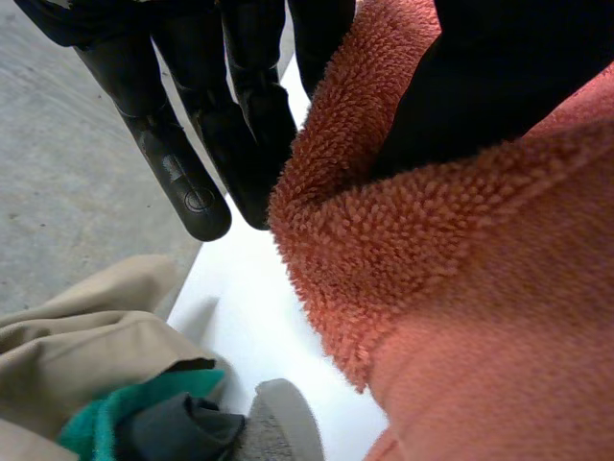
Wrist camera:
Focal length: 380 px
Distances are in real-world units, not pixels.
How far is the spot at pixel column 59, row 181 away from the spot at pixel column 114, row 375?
0.368m.

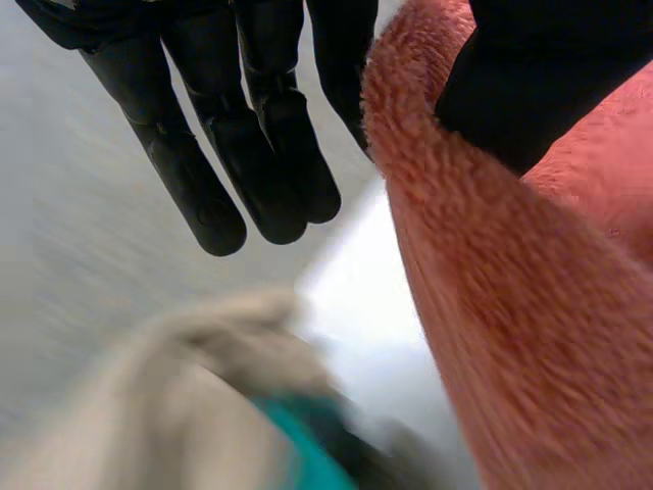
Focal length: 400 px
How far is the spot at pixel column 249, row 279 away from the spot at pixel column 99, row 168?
0.235m.

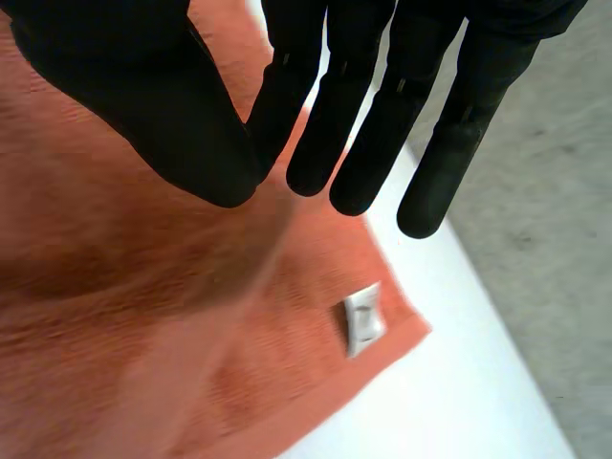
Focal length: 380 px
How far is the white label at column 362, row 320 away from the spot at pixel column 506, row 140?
0.402m.

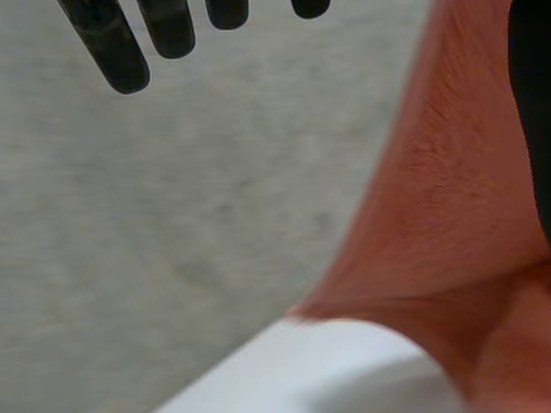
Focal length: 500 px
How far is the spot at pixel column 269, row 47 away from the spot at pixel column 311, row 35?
0.071m.

